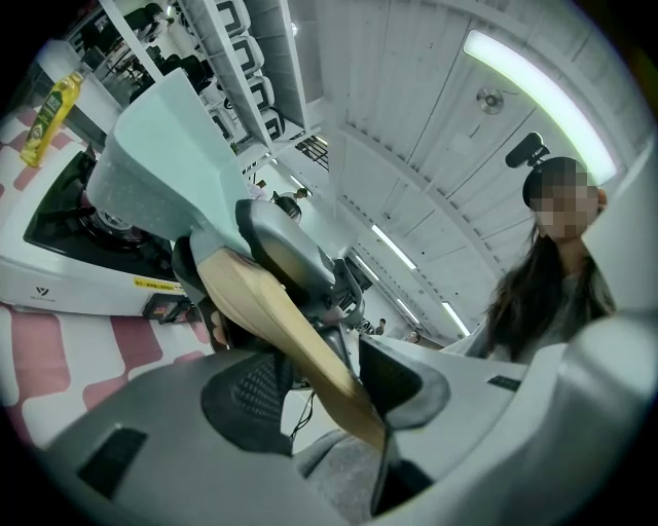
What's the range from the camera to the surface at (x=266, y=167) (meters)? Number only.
4.70

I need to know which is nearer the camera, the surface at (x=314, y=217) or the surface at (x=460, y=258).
surface at (x=460, y=258)

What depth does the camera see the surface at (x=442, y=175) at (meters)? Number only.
1.50

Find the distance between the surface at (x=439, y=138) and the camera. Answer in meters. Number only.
1.19

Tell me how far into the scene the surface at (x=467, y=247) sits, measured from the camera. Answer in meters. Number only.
1.88

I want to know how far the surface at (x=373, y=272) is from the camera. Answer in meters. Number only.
4.73

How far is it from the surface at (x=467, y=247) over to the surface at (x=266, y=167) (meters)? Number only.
5.97

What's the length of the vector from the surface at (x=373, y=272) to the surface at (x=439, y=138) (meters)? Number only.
3.91

